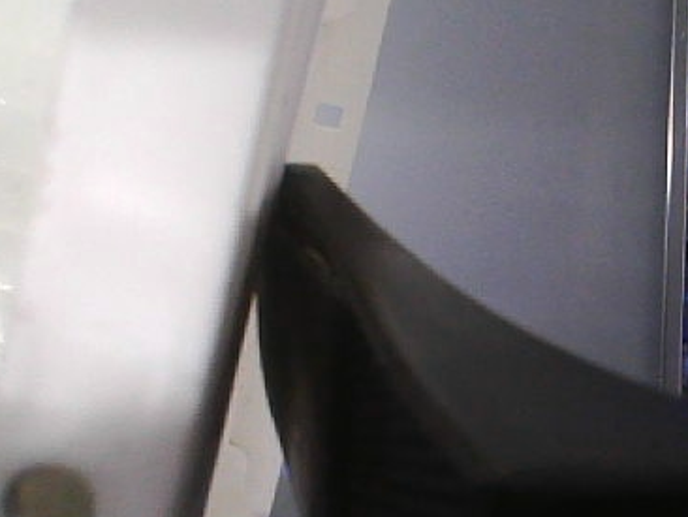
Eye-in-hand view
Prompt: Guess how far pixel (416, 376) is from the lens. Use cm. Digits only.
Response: 8

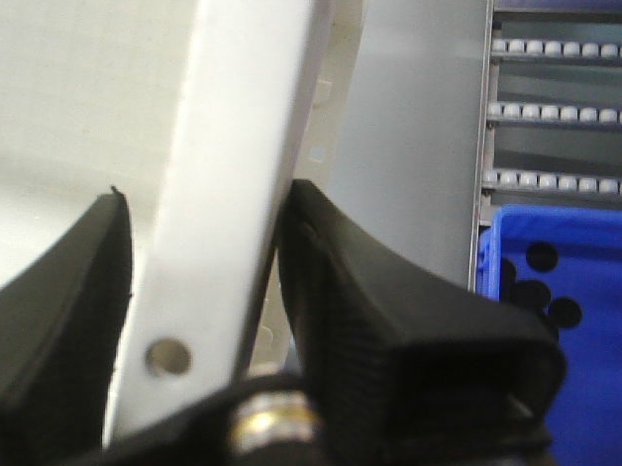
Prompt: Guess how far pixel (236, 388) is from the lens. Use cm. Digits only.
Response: 7

